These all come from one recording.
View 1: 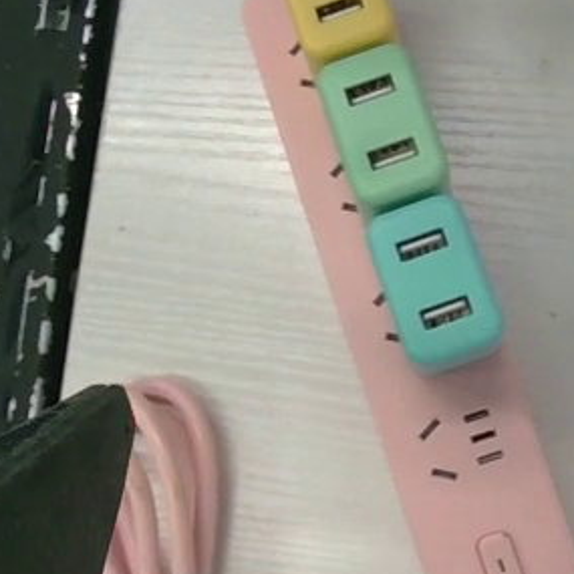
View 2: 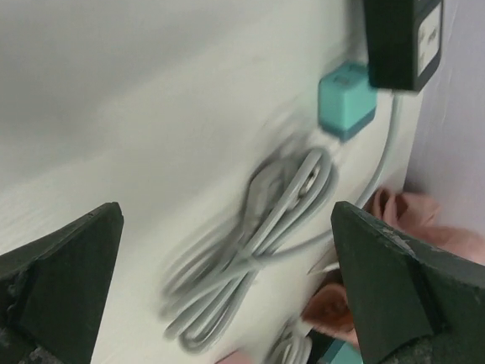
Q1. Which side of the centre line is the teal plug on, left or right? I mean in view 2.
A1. right

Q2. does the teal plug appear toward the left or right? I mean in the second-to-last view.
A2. right

